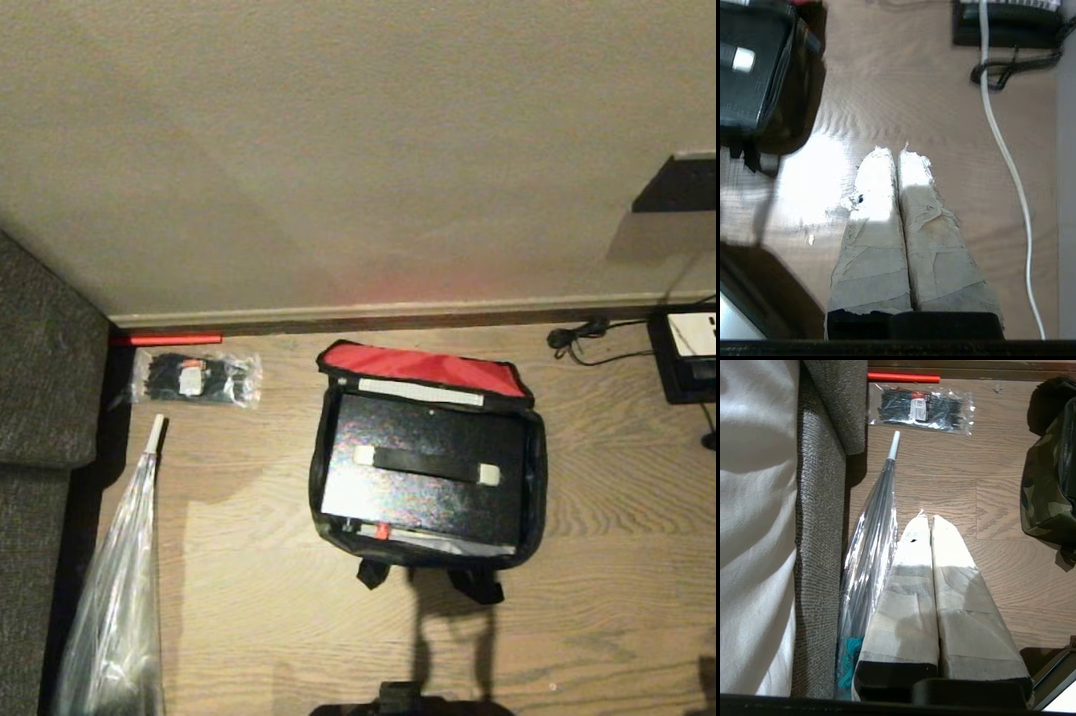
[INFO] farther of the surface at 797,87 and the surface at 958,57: the surface at 958,57
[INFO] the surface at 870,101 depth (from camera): 25.6 inches
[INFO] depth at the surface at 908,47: 26.3 inches
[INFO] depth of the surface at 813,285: 23.9 inches
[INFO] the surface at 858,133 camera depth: 25.3 inches
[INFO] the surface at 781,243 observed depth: 23.9 inches
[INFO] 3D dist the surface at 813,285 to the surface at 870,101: 15.1 inches
